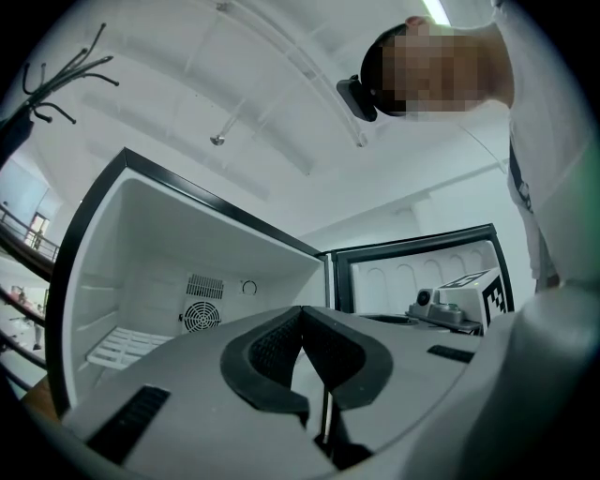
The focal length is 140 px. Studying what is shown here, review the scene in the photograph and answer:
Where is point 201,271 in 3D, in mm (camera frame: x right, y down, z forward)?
(-255, 79, 315)

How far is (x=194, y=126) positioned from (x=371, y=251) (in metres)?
4.113

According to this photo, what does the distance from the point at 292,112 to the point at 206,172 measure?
2.819 metres

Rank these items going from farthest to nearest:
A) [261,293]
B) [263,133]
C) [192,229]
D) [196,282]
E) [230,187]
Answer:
[230,187] → [263,133] → [261,293] → [196,282] → [192,229]

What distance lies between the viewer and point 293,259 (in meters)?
0.329

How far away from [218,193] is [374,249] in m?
4.693

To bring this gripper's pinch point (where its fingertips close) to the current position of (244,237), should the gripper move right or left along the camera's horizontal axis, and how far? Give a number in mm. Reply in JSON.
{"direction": "left", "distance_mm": 106}

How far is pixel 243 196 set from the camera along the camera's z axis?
4363 mm

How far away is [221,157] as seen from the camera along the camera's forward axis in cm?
308.5

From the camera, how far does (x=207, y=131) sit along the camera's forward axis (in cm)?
240.3

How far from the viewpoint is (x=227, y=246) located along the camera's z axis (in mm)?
253

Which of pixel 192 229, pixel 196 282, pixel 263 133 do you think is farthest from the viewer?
pixel 263 133

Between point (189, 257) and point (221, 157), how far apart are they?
13.158 ft

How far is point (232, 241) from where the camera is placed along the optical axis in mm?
242

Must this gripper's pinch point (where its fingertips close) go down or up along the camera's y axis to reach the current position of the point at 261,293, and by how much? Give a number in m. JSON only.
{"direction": "down", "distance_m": 0.116}

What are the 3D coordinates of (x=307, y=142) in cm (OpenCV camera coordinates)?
(15.4, -236.8, 302.7)

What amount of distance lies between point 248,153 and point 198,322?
3879 mm

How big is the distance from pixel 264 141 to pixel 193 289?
3.629 meters

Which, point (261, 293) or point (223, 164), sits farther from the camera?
point (223, 164)

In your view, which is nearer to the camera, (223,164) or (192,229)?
(192,229)

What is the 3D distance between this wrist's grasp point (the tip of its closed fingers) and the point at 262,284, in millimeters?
367

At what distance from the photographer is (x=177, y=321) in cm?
24.1

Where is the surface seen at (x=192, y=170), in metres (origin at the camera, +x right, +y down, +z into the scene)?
(-2.972, -1.946, 3.106)

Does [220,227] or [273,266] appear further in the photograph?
[273,266]

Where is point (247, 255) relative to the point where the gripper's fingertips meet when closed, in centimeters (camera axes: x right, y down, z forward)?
(-12.3, -2.2, 18.1)

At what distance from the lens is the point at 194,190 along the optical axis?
16.8cm

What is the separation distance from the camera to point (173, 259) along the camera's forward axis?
271 millimetres
